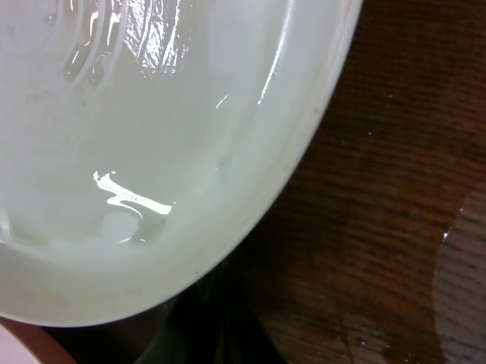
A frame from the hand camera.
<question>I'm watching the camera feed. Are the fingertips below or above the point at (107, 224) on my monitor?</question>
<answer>The fingertips appear below the point at (107, 224) in the photo.</answer>
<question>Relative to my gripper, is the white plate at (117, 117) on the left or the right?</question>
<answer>Aligning the TCP with the white plate at (117, 117) requires a shift to the left.</answer>
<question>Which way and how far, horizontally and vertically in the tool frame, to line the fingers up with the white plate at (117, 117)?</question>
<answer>Aligning the claw with the white plate at (117, 117) in the gripper's frame takes 1.2in to the left and 1.8in up.</answer>
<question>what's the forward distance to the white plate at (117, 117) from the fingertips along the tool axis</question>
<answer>In the pointing direction, the distance still to close between the jaws and the white plate at (117, 117) is 1.2in.</answer>
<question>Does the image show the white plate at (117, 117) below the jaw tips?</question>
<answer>No.</answer>
